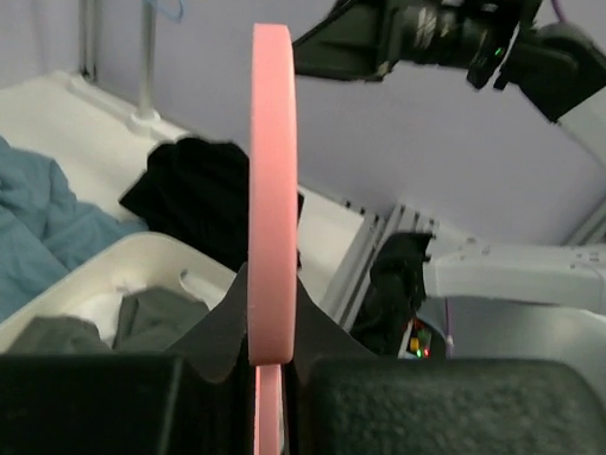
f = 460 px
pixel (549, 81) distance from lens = 39.2 cm
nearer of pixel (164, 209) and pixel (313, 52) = pixel (313, 52)
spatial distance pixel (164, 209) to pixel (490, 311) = 52.7 cm
